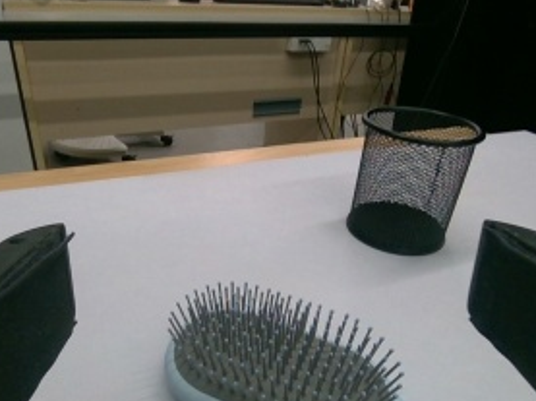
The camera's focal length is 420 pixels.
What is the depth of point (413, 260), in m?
0.330
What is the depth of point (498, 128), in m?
1.218
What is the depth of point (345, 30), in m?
1.295
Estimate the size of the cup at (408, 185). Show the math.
Actual size ≈ 12.6 cm
Endpoints: (392, 253), (428, 110)
Size in the image = sqrt((428 - 392)^2 + (253 - 110)^2) = 147 px
